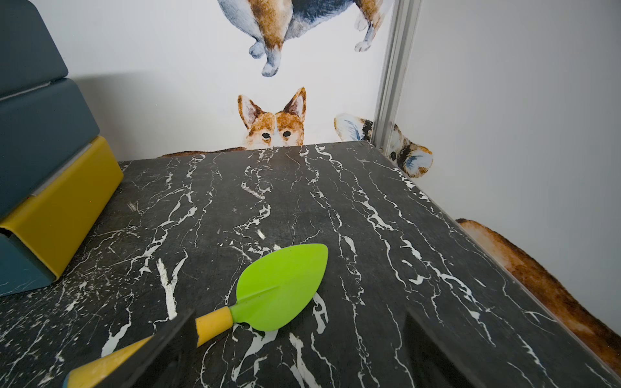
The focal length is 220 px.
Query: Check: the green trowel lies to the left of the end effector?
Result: Yes
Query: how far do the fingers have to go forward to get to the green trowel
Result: Approx. 9.7 centimeters
